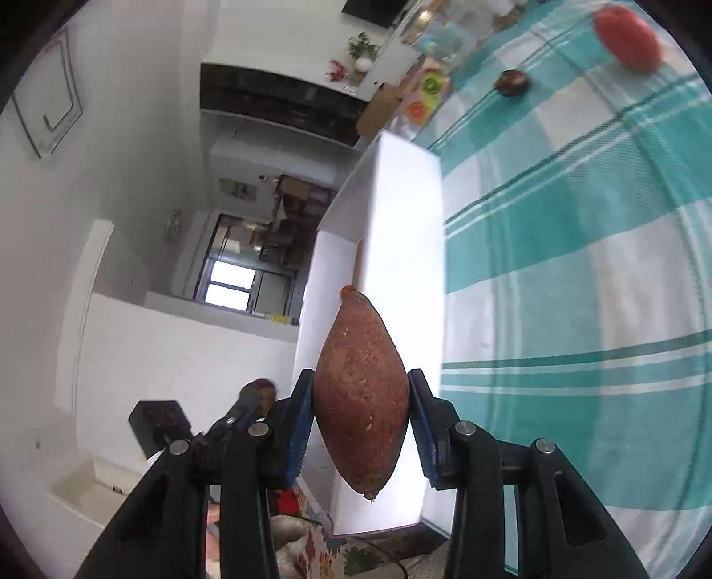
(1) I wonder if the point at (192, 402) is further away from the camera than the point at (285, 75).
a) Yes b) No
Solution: b
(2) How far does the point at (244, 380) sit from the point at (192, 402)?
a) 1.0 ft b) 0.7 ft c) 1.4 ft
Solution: c
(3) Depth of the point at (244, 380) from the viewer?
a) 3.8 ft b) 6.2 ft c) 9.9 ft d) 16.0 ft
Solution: b
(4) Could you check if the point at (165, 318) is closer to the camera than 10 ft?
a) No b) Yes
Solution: b
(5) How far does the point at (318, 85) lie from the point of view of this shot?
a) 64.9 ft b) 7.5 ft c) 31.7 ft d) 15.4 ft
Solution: b
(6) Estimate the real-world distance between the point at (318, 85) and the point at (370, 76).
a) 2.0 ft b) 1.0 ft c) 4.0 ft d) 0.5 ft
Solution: a
